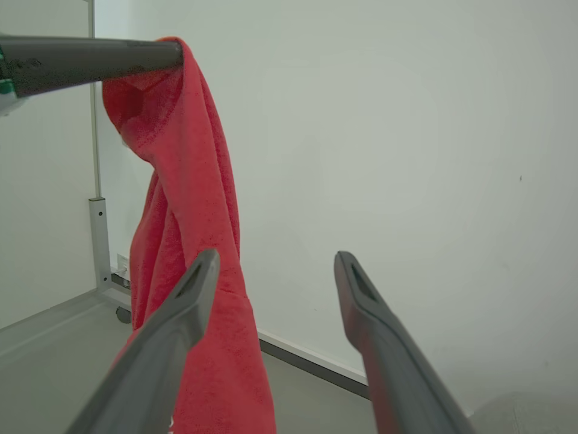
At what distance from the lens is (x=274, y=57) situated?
0.69 metres

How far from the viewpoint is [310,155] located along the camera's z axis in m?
0.70

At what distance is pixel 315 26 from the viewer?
2.111 ft

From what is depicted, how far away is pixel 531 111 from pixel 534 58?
84 millimetres

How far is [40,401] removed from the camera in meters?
0.60

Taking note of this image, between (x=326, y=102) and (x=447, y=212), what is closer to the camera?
(x=447, y=212)

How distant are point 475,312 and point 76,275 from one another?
1.07 m

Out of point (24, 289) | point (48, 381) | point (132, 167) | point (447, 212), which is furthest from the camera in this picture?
point (132, 167)

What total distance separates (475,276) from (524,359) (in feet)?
0.65

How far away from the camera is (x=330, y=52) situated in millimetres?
640

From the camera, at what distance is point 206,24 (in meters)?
0.75

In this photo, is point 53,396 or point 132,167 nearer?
point 53,396

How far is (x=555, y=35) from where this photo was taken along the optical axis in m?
0.48

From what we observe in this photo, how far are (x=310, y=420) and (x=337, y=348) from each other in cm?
18.4

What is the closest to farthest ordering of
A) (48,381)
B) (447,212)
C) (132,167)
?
(447,212)
(48,381)
(132,167)

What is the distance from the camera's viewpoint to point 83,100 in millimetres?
807

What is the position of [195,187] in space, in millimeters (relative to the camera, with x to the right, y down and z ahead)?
(-51, -16, 158)

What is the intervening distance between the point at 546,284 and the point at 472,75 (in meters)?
0.41

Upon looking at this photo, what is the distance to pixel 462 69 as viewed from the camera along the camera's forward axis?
543 mm

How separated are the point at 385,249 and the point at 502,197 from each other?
236mm

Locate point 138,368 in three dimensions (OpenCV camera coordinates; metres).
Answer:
(-0.033, 0.033, 0.060)

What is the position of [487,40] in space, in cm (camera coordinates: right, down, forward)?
(33.9, -30.2, 52.0)

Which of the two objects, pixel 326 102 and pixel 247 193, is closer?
pixel 326 102
